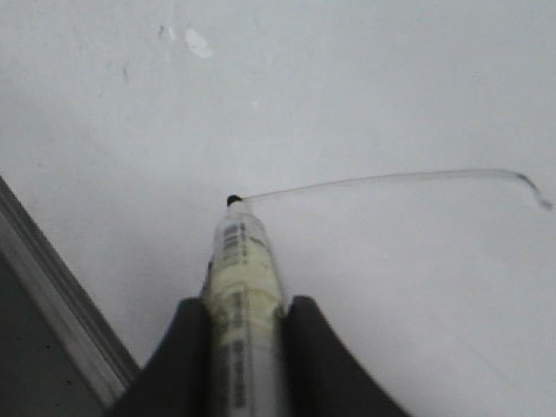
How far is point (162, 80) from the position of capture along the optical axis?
7.38 inches

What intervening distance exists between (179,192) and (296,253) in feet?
0.146

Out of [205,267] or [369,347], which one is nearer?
[369,347]

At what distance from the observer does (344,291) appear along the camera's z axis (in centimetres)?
16.1

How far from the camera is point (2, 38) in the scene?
21.7 centimetres

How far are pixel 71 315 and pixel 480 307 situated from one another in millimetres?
133

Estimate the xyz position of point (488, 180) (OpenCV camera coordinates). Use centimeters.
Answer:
(5.5, -0.7, 15.3)

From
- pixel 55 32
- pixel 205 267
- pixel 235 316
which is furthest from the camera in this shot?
pixel 55 32

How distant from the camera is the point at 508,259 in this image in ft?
0.487

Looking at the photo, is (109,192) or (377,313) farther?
(109,192)

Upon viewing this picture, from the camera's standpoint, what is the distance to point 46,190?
0.671 ft

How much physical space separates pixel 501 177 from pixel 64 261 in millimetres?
142

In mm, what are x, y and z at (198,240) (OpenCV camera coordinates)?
(-25, 10, 180)

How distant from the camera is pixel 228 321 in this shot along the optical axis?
9.4 cm

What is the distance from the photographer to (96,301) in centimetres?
19.5

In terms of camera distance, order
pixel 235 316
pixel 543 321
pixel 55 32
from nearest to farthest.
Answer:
pixel 235 316 → pixel 543 321 → pixel 55 32

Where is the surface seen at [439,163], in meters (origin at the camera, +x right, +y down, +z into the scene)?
(0.044, -0.012, 0.157)

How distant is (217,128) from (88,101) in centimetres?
5.3

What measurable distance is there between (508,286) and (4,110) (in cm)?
18.4

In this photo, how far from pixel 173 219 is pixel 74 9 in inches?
3.42

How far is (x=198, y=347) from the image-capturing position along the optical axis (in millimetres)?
95

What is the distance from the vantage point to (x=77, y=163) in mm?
200

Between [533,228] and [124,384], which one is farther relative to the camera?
[124,384]
